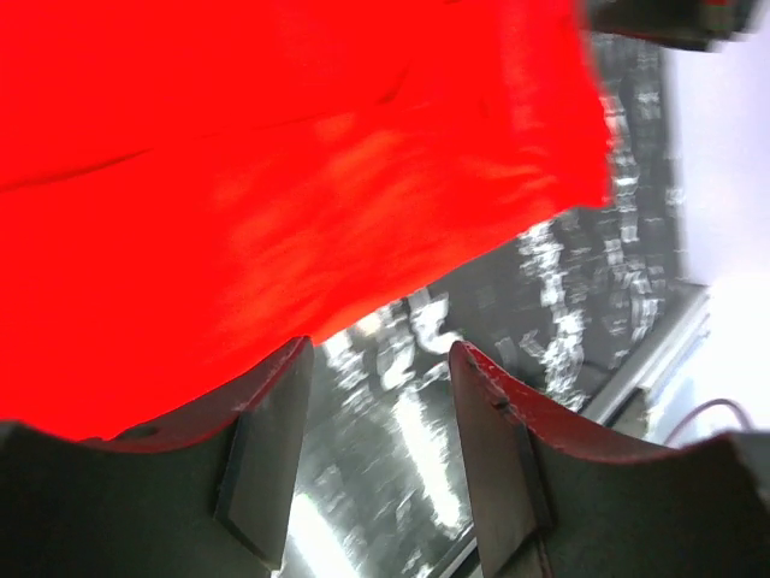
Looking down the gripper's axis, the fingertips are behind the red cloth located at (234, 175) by 0.112 meters.
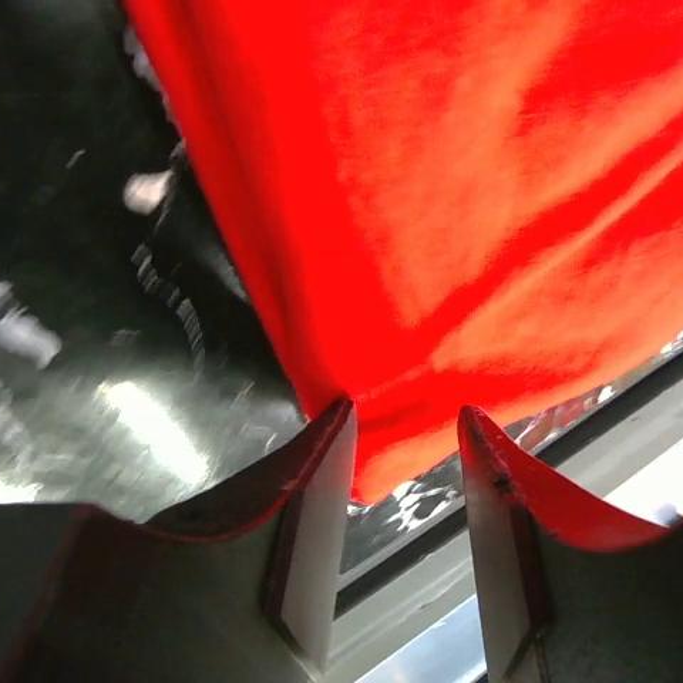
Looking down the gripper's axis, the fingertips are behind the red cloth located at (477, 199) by 0.024 meters.
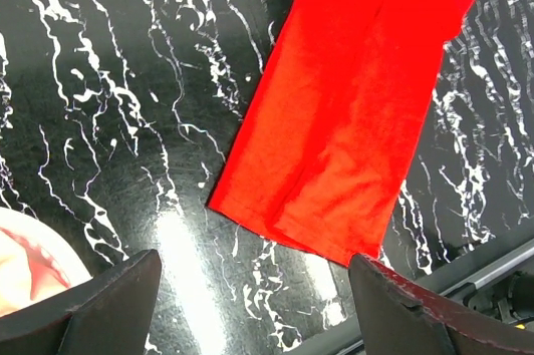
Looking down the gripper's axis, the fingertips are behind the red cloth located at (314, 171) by 0.230 meters.
